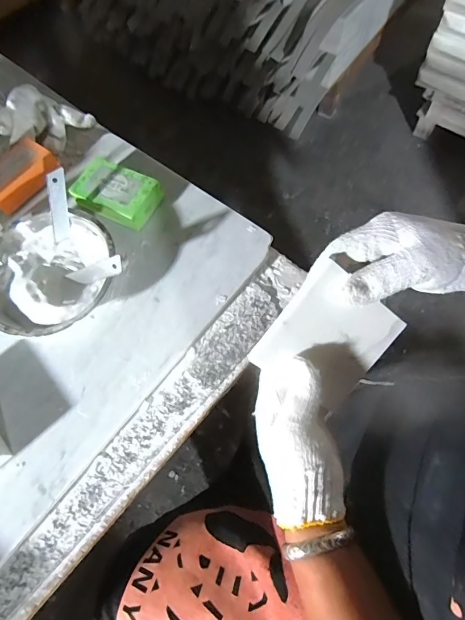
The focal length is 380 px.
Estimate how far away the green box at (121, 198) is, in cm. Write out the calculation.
Opposite edges: (78, 177), (155, 210)
Actual size ≈ 10.2 cm
Size in pixels = √((155 − 78)² + (210 − 177)²) = 84 px
Distance = focal length × actual size / size in pixels = 380 × 10.2 / 84 = 46.1 cm
